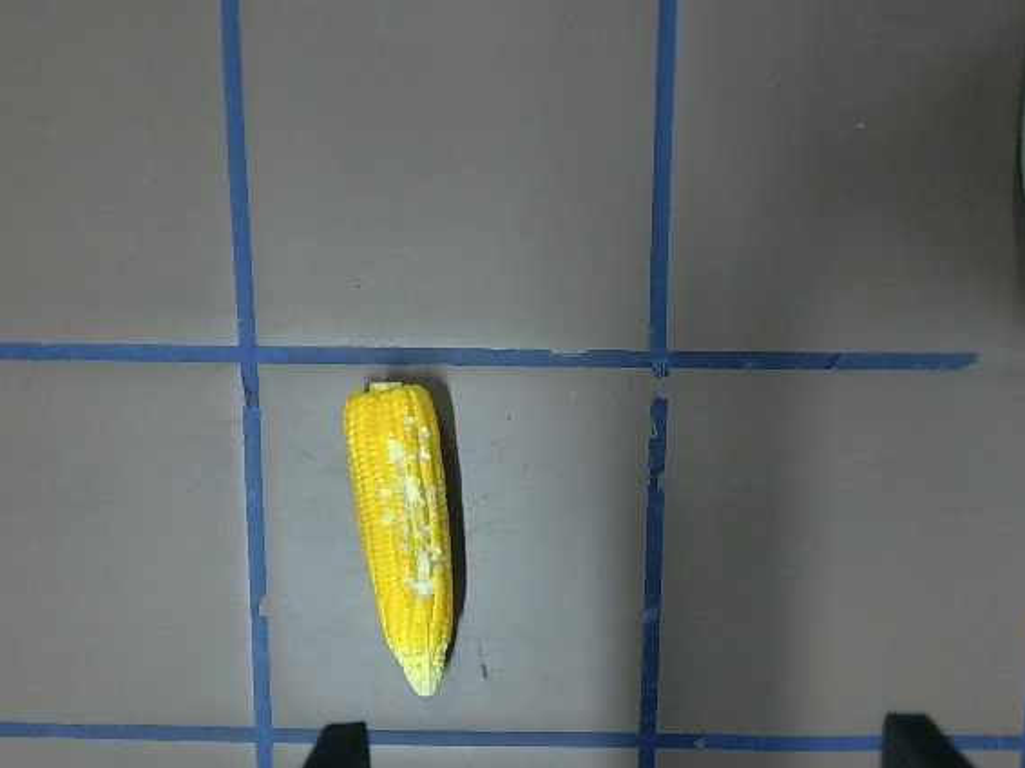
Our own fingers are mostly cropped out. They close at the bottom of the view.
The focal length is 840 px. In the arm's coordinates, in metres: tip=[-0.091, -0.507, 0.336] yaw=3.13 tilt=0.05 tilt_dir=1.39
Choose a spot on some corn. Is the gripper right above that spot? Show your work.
Corn: pixel (390, 421)
Where the gripper would land: (579, 447)
Offset right in the image ≈ -0.105 m
Offset up in the image ≈ 0.021 m
Image right, in the arm's axes = (cos(yaw), sin(yaw)) = (cos(3.13), sin(3.13)) = (-1.000, 0.012)
Image up, in the arm's axes = (-sin(yaw), cos(yaw)) = (-0.012, -1.000)
Move = offset right × image right + offset up × image up = -0.105 × (-1.000, 0.012) + 0.021 × (-0.012, -1.000) = (0.105, -0.022) m
Goal = tip + move = (-0.091, -0.507) + (0.105, -0.022) = (0.014, -0.529) m
Length of the move = √(0.105² + (-0.022)²) = 0.107 m
Lined up (within 0.02 m)? 0.107 ≥ 0.02, so no
